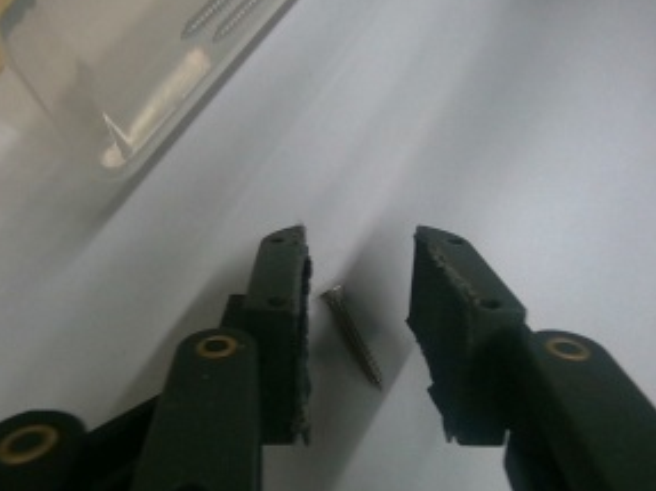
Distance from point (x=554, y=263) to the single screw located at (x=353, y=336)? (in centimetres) 5.7cm.
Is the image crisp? No, it's rather soft and grainy, with dim, hazy lighting.
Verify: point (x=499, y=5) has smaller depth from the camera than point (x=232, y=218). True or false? False.
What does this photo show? Two dark gripper fingers with worn, ragged inner edges are open over a pale surface, with a metal screw lying between them. At the upper left is part of a clear plastic container, with more screws and a pale, off-white object seen in it.
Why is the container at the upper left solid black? It isn't black; the container is clear and see-through.
